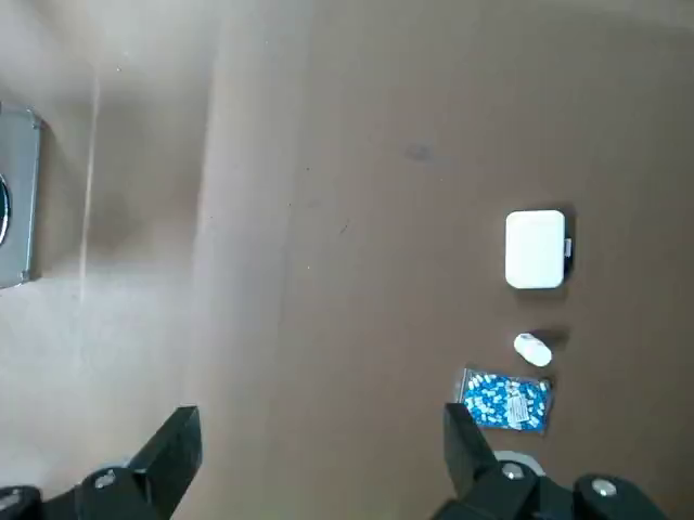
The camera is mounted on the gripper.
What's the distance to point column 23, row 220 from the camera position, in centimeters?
58.4 centimeters
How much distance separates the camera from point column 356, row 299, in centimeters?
62.1 centimeters
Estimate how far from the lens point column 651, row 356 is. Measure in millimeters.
629 millimeters
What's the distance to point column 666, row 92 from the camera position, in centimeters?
58.2 centimeters
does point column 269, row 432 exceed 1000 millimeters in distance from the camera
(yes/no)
No
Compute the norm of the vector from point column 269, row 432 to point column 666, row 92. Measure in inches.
29.9 inches
